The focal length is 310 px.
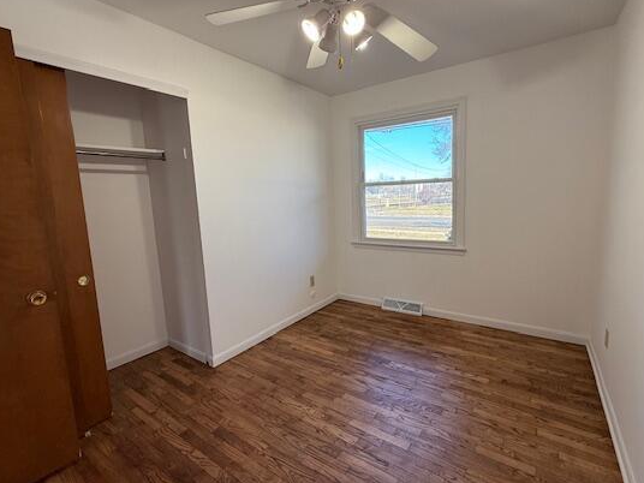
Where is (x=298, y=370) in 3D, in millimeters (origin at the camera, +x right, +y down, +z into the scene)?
(-180, 1033, 2486)

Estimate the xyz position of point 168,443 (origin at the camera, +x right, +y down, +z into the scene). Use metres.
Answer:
(-0.87, 1.16, 1.83)

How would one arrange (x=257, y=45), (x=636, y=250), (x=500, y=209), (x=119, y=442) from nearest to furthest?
(x=636, y=250), (x=119, y=442), (x=257, y=45), (x=500, y=209)

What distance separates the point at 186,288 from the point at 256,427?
1.33 meters

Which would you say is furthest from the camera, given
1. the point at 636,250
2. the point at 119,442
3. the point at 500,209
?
the point at 500,209

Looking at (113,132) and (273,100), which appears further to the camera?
(273,100)

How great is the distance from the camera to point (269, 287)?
10.1ft

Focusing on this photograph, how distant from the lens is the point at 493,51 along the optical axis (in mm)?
2544

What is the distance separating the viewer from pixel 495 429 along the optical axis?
5.75 feet

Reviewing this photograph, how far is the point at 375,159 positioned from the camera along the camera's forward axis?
3564 mm

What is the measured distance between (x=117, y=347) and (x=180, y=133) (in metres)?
1.85

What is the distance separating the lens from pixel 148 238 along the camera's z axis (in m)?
2.80

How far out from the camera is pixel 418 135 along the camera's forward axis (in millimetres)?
3233

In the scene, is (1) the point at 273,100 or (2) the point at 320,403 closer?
(2) the point at 320,403

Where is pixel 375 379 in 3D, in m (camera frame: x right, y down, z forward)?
(0.41, 1.04, 2.31)

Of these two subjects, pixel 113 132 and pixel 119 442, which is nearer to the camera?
pixel 119 442

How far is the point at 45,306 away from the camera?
62.3 inches

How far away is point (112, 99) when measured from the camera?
8.19 feet

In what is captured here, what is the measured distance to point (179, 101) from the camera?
2.36 meters

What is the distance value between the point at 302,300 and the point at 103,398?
6.23 ft

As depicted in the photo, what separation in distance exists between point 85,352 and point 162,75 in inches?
74.7

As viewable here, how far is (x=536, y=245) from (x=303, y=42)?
8.62ft

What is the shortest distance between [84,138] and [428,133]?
3.04 m
